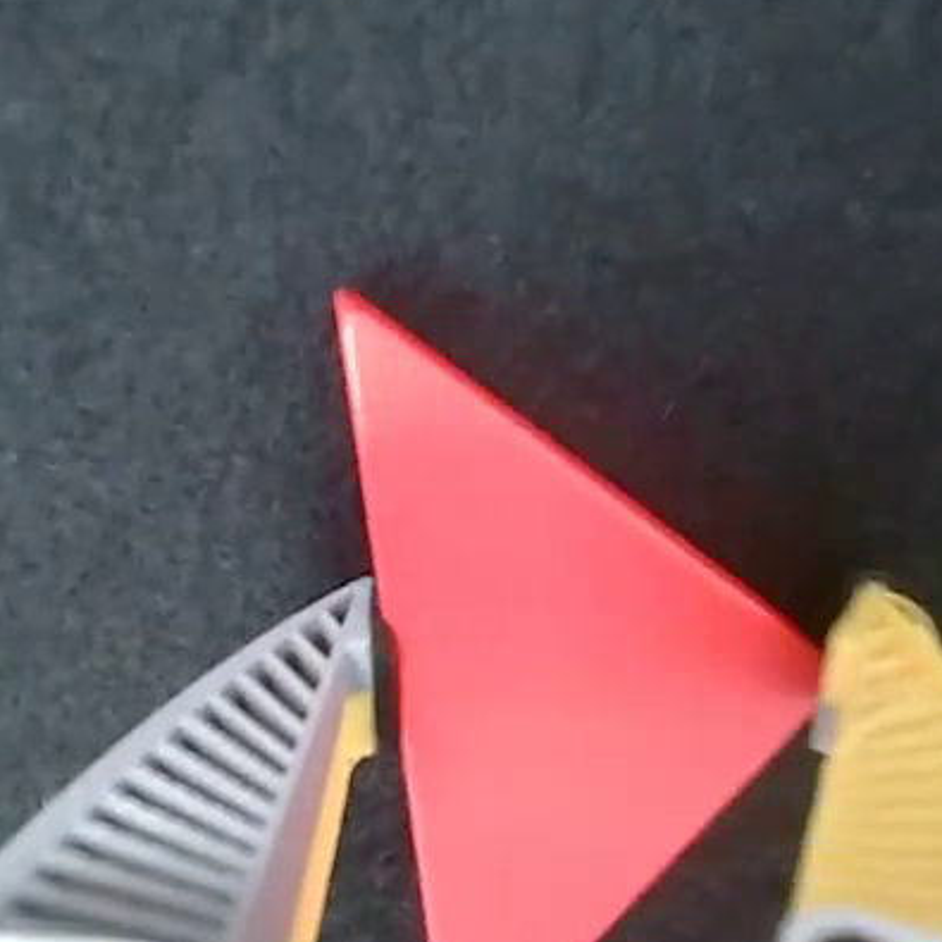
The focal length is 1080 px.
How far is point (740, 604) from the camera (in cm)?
11.3
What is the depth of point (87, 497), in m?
0.104
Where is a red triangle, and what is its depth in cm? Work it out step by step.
Location: (547, 630)
Opposite edges: (395, 667), (772, 608)
Span in the image = √((772 - 395)² + (667 - 608)²) = 382 px
Actual span ≈ 4.0 cm
Depth = focal length · actual span / span in the image = 1080 · 4.0 / 382 = 11.3 cm
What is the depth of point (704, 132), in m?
0.096
